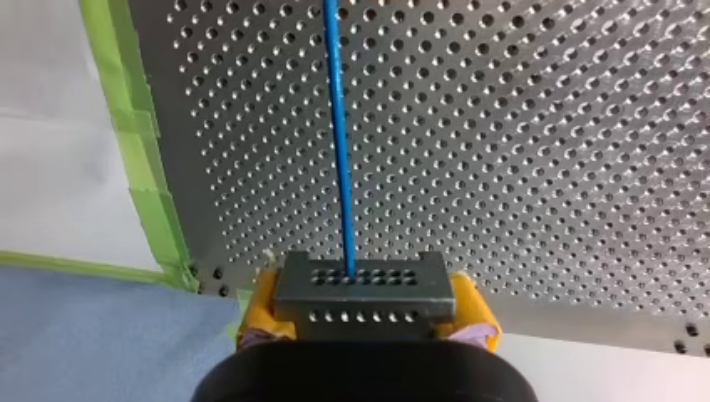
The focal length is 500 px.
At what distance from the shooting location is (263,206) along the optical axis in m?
0.493

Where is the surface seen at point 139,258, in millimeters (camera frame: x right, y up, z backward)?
(-252, -50, -586)

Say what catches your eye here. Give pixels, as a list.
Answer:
- grey connector (365,293)
- blue cable (335,126)

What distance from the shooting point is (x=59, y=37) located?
410 millimetres

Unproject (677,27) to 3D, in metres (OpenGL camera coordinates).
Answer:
(0.209, 0.123, -0.330)

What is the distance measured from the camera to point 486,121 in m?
0.396

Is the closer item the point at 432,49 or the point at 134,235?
the point at 432,49

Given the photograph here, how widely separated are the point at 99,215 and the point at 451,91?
39.5 cm

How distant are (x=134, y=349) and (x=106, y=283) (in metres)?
0.118

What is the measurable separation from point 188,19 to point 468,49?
0.208 metres

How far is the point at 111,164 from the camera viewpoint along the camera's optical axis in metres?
0.490

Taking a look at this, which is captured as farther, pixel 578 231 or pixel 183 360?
pixel 183 360

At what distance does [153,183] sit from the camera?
496 mm

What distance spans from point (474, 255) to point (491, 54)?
203 millimetres

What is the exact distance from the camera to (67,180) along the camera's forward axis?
1.700 ft

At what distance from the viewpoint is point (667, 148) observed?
39.1cm

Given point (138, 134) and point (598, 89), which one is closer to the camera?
point (598, 89)

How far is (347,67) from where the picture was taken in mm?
385
